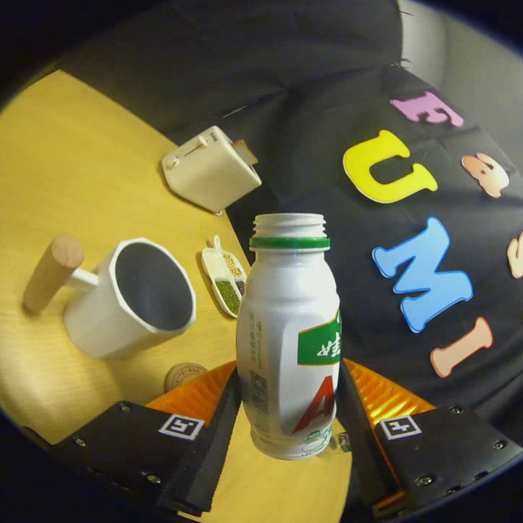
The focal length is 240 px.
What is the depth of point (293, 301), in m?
0.093
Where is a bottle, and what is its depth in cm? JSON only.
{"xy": [290, 306], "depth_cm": 9.3}
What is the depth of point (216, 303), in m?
0.380
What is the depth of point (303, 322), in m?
0.093
